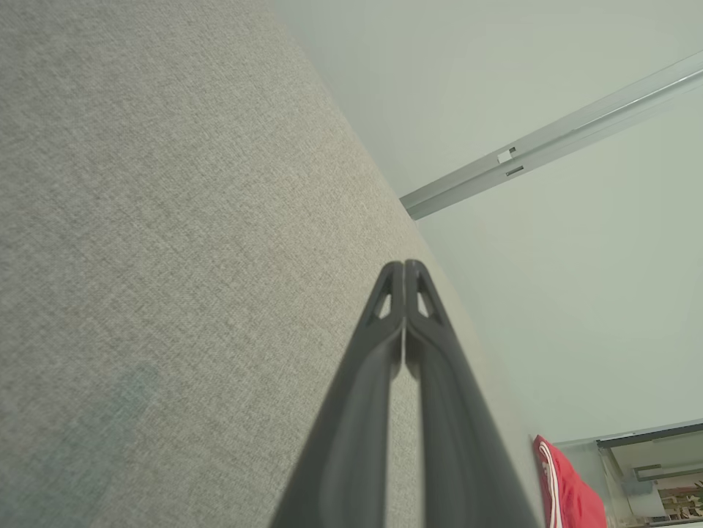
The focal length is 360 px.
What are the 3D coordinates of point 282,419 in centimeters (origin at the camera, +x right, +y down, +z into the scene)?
(-3.4, 7.8, 18.6)

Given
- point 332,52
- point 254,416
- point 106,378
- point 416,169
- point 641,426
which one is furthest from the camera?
point 641,426

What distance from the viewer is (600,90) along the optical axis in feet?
1.79

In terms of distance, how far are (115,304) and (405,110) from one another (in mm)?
631

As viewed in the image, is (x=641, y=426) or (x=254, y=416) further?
(x=641, y=426)

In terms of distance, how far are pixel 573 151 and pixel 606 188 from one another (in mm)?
105

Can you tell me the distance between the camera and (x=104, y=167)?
0.526ft

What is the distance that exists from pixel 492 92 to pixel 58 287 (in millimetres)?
665

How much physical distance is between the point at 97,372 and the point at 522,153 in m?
0.71

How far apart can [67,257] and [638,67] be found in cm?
75.0

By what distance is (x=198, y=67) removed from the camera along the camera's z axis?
22.5 cm

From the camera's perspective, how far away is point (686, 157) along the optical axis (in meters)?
0.56

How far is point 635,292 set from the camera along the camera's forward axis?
29.51 inches

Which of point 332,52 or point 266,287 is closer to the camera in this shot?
point 266,287

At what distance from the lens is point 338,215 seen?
0.29m

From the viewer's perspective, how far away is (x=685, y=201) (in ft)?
1.99

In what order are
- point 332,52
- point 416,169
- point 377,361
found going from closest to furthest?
1. point 377,361
2. point 332,52
3. point 416,169

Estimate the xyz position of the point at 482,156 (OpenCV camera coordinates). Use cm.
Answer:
(25.9, -21.3, 67.2)

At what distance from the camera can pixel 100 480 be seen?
12.9 centimetres

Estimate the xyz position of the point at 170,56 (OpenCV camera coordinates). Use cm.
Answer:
(-10.3, -12.0, 21.0)

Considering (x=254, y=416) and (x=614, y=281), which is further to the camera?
(x=614, y=281)

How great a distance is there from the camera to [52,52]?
158 millimetres

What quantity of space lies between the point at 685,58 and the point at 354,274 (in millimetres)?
655
